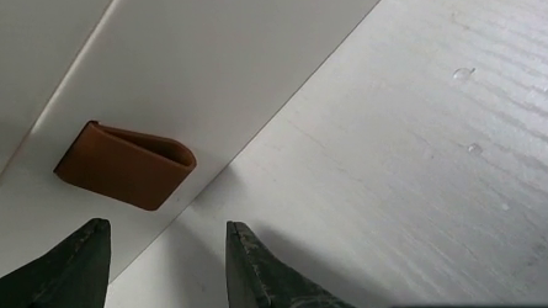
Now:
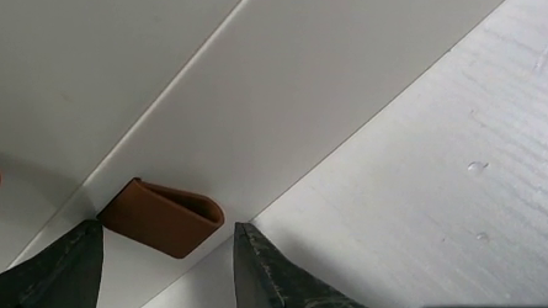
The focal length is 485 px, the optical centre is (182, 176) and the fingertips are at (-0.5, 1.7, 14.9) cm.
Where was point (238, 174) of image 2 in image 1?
[206, 111]
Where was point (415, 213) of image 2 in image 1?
[400, 133]
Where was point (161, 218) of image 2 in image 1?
[126, 164]
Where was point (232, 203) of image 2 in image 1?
[203, 147]
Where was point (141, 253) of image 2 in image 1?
[113, 208]
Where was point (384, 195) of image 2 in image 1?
[366, 118]
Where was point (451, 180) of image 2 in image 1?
[436, 92]
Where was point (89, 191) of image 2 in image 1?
[40, 139]
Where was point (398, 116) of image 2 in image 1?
[374, 31]
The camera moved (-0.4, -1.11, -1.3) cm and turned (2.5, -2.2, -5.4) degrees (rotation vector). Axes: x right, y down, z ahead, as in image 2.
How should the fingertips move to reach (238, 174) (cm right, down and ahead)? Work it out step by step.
In image 1: (206, 111)
Lens distortion: small
Corrected for the turn = (206, 111) rotated by (-2.5, 2.2, 5.4) degrees = (230, 136)
Disparity in y = 136 - 174 = -38 px
Pixels from centre = 136 - 176 = -40 px
Depth = (focal length * move down - pixels from centre * move ahead) / disparity = (485 * (-1.11) - (-40) * (-1.3)) / (-38) = (-538.35 - 52) / (-38) = -590.35 / (-38) = 15.5 cm
Right of the camera = (x - centre x) * depth / focal length = (238 - 182) * 15.5 / 485 = 1.8 cm
Down from the camera = (y - centre y) * depth / focal length = (174 - 176) * 15.5 / 485 = -0.1 cm
Offset = (right, down, depth) - fingertips = (1.8, -0.1, 15.5) - (-0.5, 1.7, 14.9) = (2.3, -1.8, 0.6) cm
Between the fingers? no
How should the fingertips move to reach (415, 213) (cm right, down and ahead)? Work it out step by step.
In image 1: (400, 133)
Lens distortion: small
Corrected for the turn = (400, 133) rotated by (-2.5, 2.2, 5.4) degrees = (424, 176)
Disparity in y = 176 - 213 = -37 px
Pixels from centre = 176 - 176 = 0 px
Depth = (focal length * move down - pixels from centre * move ahead) / disparity = (485 * (-1.11) - 0 * (-1.3)) / (-37) = (-538.35 - 0) / (-37) = -538.35 / (-37) = 14.6 cm
Right of the camera = (x - centre x) * depth / focal length = (415 - 182) * 14.6 / 485 = 7.0 cm
Down from the camera = (y - centre y) * depth / focal length = (213 - 176) * 14.6 / 485 = 1.1 cm
Offset = (right, down, depth) - fingertips = (7.0, 1.1, 14.6) - (-0.5, 1.7, 14.9) = (7.5, -0.6, -0.3) cm
Between the fingers? no
